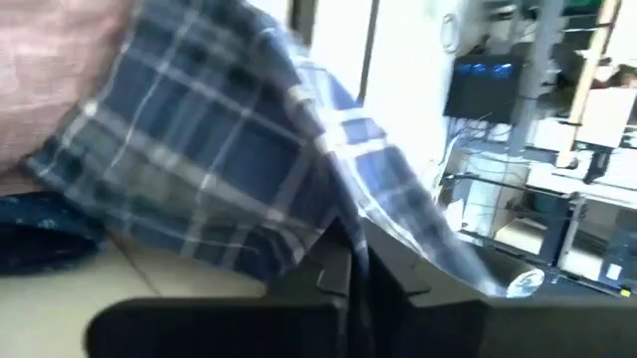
How far is the spot at (581, 25) away from the spot at (400, 330)?
A. 32.5 centimeters
B. 293.2 centimeters
C. 67.6 centimeters
D. 140.8 centimeters
Answer:
B. 293.2 centimeters
In this picture, how far from the camera is the spot at (581, 25)?
A. 379.7 centimeters
B. 215.3 centimeters
C. 122.1 centimeters
Answer:
B. 215.3 centimeters
Along the viewing direction, how far away is the spot at (45, 228)?
A. 50.4 centimeters
B. 5.7 centimeters
C. 11.8 centimeters
D. 24.3 centimeters
Answer:
C. 11.8 centimeters
How far are the spot at (45, 228) and the spot at (116, 27) from each other?
A. 5.0 centimeters
B. 8.0 centimeters
Answer:
B. 8.0 centimeters
Where along the depth axis is the spot at (503, 92), counting from the camera?
A. 429.3 centimeters
B. 231.7 centimeters
Answer:
B. 231.7 centimeters
Distance of the spot at (116, 27) from the lens?
A. 19.0 centimeters
B. 12.4 centimeters
C. 29.2 centimeters
Answer:
B. 12.4 centimeters
how far away is the spot at (400, 330) from the camera in this shot
A. 6.0 centimeters
B. 4.0 centimeters
Answer:
A. 6.0 centimeters
